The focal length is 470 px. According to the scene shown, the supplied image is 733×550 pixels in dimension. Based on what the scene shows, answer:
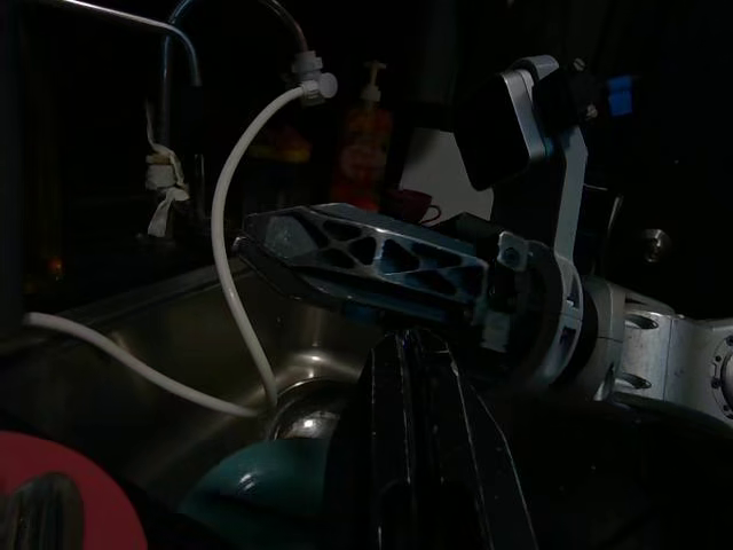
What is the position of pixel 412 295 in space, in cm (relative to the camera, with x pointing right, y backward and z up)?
(1.2, -14.0, -0.8)

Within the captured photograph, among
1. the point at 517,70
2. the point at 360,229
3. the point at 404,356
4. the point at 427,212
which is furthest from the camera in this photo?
the point at 427,212

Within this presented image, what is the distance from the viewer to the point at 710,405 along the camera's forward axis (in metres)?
0.20

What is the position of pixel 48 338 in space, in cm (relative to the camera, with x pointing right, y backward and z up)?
(-26.0, -36.9, -5.6)

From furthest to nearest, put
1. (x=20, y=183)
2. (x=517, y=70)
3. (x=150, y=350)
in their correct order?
(x=150, y=350) > (x=20, y=183) > (x=517, y=70)

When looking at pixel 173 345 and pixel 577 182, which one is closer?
pixel 577 182

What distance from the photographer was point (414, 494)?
0.214ft

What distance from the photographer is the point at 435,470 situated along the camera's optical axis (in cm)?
6.9

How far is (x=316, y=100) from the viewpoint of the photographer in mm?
540

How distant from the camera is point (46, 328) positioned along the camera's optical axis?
37.1cm

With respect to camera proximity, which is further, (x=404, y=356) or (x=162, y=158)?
(x=162, y=158)

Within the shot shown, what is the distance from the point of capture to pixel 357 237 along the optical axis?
0.13 metres

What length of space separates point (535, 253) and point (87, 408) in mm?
398

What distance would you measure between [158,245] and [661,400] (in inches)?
19.79

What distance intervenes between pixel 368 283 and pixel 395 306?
1.4 centimetres

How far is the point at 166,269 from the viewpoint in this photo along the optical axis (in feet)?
1.67

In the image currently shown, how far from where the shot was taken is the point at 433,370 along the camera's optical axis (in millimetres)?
88

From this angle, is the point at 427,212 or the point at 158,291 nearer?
the point at 158,291

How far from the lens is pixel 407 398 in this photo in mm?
82

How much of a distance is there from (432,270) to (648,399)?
0.376 feet

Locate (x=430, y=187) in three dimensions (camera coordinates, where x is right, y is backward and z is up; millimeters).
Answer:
(110, -903, 159)

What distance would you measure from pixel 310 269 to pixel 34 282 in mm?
371
